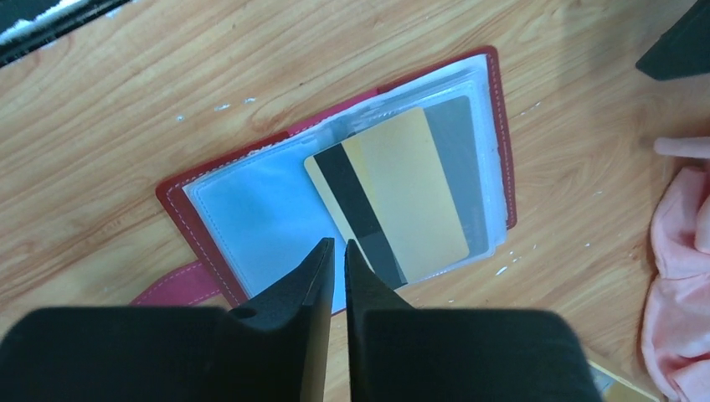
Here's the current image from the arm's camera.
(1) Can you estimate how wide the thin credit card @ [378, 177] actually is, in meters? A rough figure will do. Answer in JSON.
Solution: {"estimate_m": 0.05}
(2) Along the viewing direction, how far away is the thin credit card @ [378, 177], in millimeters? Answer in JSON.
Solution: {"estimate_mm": 158}
